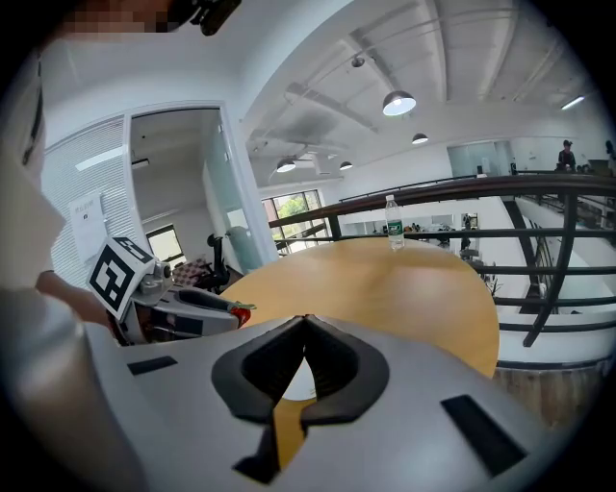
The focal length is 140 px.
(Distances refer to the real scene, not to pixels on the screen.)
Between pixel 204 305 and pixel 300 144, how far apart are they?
18.128ft

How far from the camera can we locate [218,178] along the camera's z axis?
157.6cm

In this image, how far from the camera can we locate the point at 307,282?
543 millimetres

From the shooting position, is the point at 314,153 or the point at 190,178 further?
the point at 314,153

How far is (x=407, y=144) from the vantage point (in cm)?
418.5

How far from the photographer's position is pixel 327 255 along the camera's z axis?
762 mm

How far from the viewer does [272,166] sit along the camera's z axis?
179.69 inches

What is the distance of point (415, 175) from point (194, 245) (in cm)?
772.5

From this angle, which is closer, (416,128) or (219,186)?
(219,186)

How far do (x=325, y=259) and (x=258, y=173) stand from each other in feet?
14.977

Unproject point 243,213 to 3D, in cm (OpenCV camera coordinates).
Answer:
(-63.9, -29.0, 134.4)

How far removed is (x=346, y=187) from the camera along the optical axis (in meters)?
6.651

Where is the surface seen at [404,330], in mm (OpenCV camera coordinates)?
(190, 171, 230)

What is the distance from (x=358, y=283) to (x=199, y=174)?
4.470 m

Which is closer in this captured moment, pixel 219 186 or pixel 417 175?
pixel 219 186

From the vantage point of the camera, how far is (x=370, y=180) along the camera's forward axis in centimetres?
583.6

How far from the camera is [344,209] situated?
886 mm
